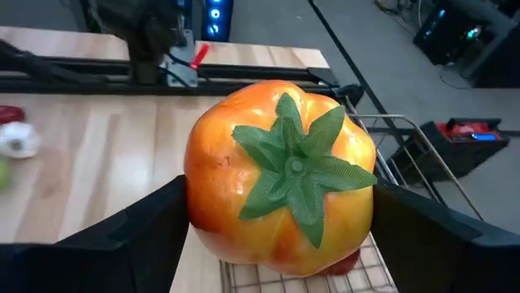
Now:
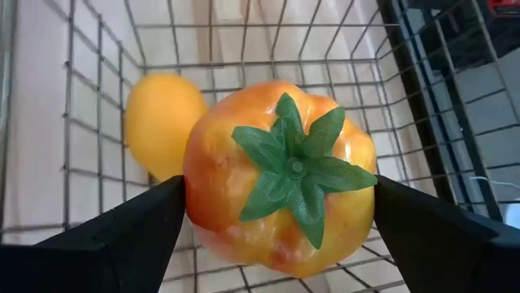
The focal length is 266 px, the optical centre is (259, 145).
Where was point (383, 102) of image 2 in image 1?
hidden
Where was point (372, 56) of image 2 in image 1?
hidden
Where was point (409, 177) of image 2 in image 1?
hidden
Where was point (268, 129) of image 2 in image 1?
moved
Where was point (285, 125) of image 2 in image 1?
moved
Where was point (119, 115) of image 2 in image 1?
hidden
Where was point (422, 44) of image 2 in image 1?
[390, 170]
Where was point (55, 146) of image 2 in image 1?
hidden
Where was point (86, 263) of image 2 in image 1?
on the gripper
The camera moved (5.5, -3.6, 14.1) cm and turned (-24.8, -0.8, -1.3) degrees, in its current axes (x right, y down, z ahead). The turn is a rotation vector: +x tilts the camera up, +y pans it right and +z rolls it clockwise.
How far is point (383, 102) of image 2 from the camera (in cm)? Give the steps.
In image 1: hidden, so can't triangulate
Depth ~ 26.5 cm
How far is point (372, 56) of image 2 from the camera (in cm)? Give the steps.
In image 1: hidden, so can't triangulate
Depth ~ 27.7 cm
